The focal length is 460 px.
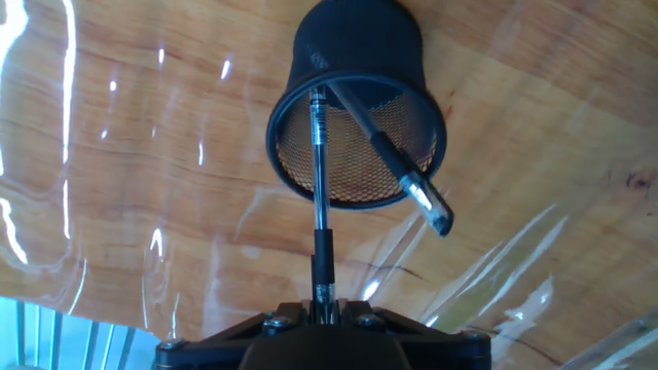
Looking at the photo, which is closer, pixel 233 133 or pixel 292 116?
pixel 292 116

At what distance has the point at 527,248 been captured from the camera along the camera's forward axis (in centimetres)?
41.9

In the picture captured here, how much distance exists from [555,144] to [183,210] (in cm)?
30.2

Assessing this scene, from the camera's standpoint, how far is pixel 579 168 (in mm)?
358

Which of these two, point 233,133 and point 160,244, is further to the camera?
point 160,244

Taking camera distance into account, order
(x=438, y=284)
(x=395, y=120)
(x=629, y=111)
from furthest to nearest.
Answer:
(x=438, y=284) > (x=629, y=111) > (x=395, y=120)

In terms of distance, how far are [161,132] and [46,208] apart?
0.14 meters

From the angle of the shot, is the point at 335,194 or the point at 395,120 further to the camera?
the point at 395,120

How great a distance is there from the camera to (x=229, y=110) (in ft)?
1.09

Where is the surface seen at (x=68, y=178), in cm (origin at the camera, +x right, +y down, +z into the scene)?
(-21.4, -0.2, 37.9)

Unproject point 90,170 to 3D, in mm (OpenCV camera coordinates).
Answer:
(-193, -9, 373)

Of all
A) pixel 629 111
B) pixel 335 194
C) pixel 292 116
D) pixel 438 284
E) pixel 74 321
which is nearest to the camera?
pixel 292 116

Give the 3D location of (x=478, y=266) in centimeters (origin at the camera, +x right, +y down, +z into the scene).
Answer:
(13.8, 8.1, 43.8)

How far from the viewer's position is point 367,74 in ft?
0.67

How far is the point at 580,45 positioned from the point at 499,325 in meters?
0.32

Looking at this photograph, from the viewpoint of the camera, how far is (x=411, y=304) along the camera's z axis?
48.0cm

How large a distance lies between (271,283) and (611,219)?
311 mm

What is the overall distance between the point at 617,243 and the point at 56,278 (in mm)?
533

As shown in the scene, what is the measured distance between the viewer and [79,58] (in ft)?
1.01

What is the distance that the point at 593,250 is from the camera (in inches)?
16.48

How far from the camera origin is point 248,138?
0.35 m

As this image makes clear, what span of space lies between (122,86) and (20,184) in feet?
0.48

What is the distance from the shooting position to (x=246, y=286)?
18.46 inches
